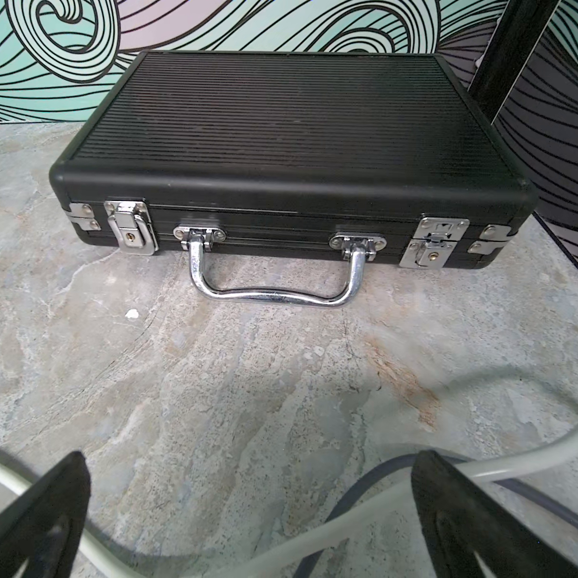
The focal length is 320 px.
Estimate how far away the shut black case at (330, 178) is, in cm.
20.0
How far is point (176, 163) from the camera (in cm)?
21.0
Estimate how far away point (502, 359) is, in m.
0.200
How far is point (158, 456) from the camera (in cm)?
16.6
